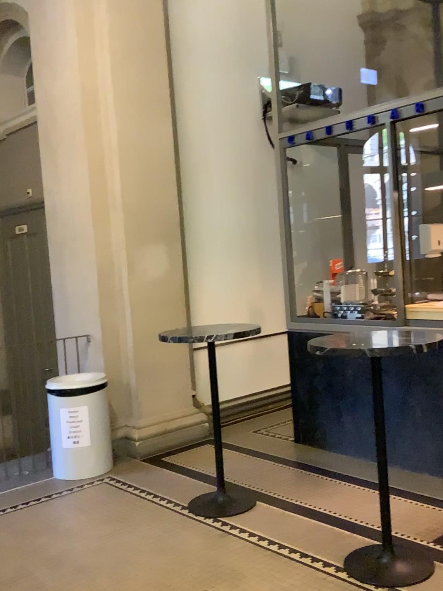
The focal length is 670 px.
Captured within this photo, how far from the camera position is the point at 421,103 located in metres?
4.28

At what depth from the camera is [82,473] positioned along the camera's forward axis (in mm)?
4825

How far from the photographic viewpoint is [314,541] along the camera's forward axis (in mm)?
3545

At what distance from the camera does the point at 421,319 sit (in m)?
4.47

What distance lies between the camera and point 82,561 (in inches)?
140

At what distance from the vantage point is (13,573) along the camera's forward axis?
349 centimetres

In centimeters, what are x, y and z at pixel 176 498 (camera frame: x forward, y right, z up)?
(435, -29, -131)

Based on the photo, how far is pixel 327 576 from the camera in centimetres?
315

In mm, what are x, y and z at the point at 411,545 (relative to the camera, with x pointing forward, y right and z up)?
(3392, 972, -1274)

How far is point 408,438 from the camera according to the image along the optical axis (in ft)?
15.1

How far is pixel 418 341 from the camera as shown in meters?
4.46
